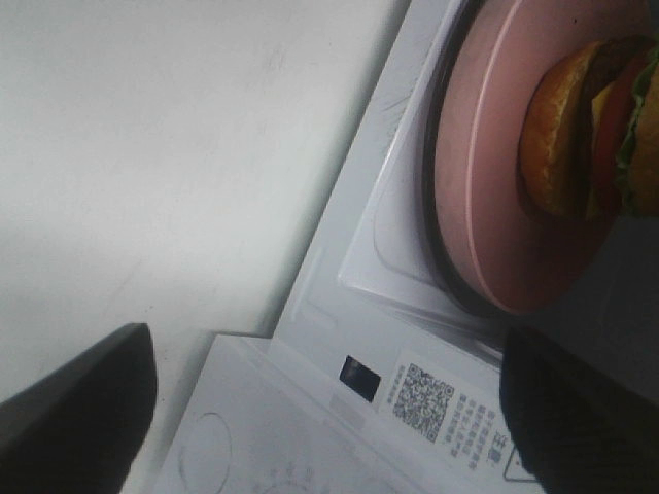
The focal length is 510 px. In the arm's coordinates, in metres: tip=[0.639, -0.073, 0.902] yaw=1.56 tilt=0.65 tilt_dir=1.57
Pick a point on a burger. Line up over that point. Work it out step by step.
Burger: at (587, 134)
Spot straight below the gripper: (126, 206)
Offset right in the image ≈ 0.229 m
Offset up in the image ≈ 0.021 m
Image right, in the arm's axes = (cos(yaw), sin(yaw)) = (cos(1.56), sin(1.56)) = (0.011, 1.000)
Image up, in the arm's axes = (-sin(yaw), cos(yaw)) = (-1.000, 0.011)
Move = offset right × image right + offset up × image up = 0.229 × (0.011, 1.000) + 0.021 × (-1.000, 0.011) = (-0.018, 0.229) m
Target = tip + move = (0.639, -0.073) + (-0.018, 0.229) = (0.621, 0.156) m
Distance to move = √((-0.018)² + 0.229²) = 0.230 m
Lined up before the move (within 0.02 m)? 0.230 ≥ 0.02, so no
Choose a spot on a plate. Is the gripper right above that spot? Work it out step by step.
Plate: at (494, 206)
Spot straight below the gripper: (126, 206)
Offset right in the image ≈ 0.200 m
Offset up in the image ≈ -0.024 m
Image right, in the arm's axes = (cos(yaw), sin(yaw)) = (cos(1.56), sin(1.56)) = (0.011, 1.000)
Image up, in the arm's axes = (-sin(yaw), cos(yaw)) = (-1.000, 0.011)
Move = offset right × image right + offset up × image up = 0.200 × (0.011, 1.000) + (-0.024) × (-1.000, 0.011) = (0.026, 0.200) m
Target = tip + move = (0.639, -0.073) + (0.026, 0.200) = (0.665, 0.127) m
Distance to move = √(0.026² + 0.200²) = 0.202 m
Lined up (within 0.02 m)? 0.202 ≥ 0.02, so no
